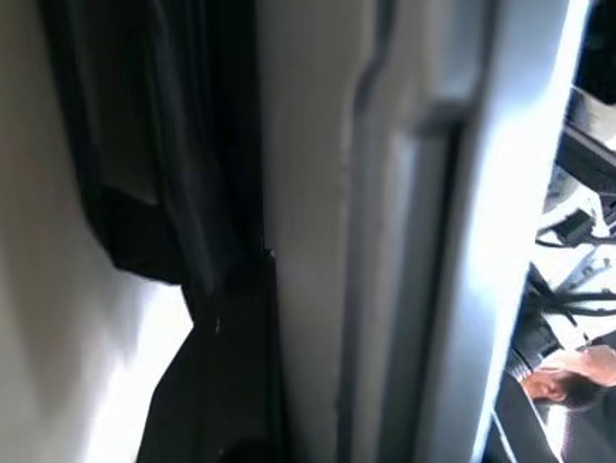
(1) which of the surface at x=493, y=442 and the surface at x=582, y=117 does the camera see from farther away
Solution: surface at x=582, y=117
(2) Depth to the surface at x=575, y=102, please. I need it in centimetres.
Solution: 26.5
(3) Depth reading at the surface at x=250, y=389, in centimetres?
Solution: 6.3
